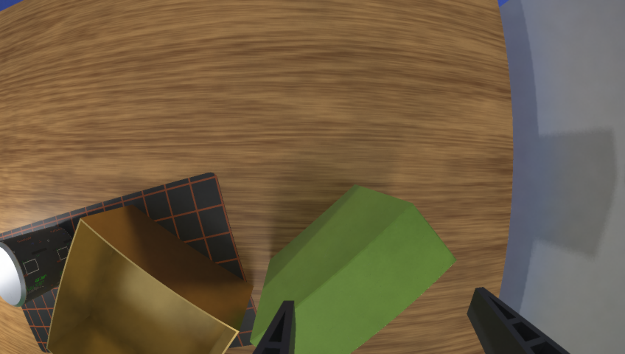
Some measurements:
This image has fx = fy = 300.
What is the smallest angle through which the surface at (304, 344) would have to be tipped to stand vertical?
90°
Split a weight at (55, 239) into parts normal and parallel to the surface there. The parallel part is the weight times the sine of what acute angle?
90°
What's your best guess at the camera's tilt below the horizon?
86°
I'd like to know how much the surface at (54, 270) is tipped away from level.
90°
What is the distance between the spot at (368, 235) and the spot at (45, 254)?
34.1 cm
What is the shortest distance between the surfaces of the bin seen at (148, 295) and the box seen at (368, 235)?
3.5 cm
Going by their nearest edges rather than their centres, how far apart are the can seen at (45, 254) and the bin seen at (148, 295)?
3.5 cm
